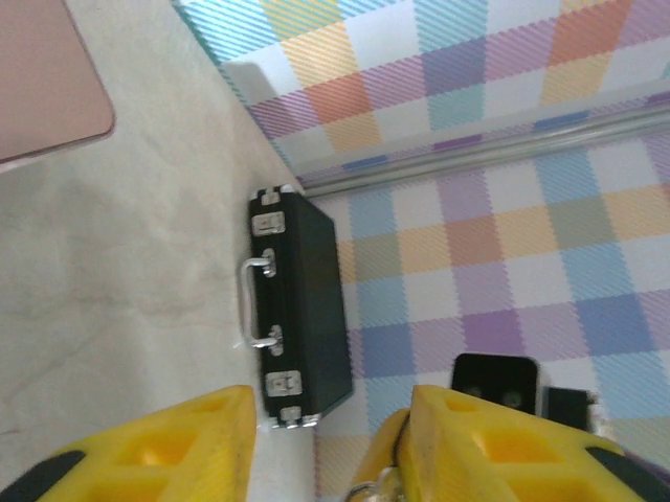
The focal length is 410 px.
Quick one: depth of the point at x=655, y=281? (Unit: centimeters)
62.6 centimeters, roughly.

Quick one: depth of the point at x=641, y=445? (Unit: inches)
About 22.2 inches from the camera.

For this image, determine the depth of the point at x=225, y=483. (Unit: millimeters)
69 millimeters, roughly.

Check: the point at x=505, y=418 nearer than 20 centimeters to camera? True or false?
true

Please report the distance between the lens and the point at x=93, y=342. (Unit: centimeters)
About 27.3 centimeters from the camera.

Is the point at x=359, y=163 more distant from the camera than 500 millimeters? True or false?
true

